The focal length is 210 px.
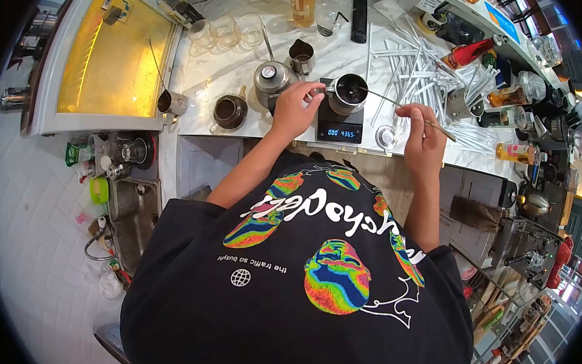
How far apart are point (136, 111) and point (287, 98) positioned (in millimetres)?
476

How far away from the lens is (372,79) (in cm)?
53.4

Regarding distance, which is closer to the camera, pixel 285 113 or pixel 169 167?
pixel 285 113

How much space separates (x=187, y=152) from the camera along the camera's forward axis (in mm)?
694

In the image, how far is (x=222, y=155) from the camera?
1.011 meters

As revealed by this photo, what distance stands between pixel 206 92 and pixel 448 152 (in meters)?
0.832

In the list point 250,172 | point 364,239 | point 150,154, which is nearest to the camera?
point 364,239

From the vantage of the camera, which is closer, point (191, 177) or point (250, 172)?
point (250, 172)

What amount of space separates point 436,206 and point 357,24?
1.904ft

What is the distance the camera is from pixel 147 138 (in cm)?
58.7

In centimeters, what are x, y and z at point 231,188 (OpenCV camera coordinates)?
(-11.0, 1.1, 36.7)

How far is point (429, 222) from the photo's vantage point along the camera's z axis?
0.988ft

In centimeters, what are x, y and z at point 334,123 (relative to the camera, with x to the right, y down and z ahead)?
(12.1, -16.5, 55.2)

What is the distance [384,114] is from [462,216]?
81.1cm

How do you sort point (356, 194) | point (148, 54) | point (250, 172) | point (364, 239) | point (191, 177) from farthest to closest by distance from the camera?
point (191, 177) → point (148, 54) → point (250, 172) → point (356, 194) → point (364, 239)

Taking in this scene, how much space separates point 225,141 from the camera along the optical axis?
1.008 m

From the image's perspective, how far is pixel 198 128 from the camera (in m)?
0.612

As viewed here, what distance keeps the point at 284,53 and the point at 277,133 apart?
33.0 cm

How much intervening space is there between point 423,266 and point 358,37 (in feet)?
2.081

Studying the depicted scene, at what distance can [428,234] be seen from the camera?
0.991 ft

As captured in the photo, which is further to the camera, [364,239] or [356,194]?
[356,194]

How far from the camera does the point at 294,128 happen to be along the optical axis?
1.299 feet

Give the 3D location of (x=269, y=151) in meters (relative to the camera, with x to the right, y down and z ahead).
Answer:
(-0.041, -0.059, 0.392)
